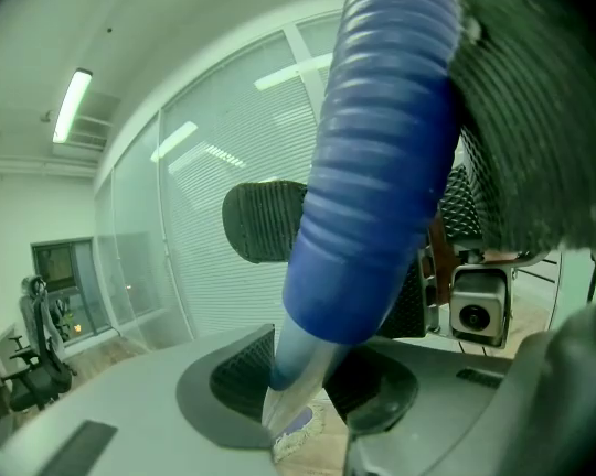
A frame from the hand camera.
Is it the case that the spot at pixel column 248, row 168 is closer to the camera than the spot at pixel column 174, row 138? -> yes
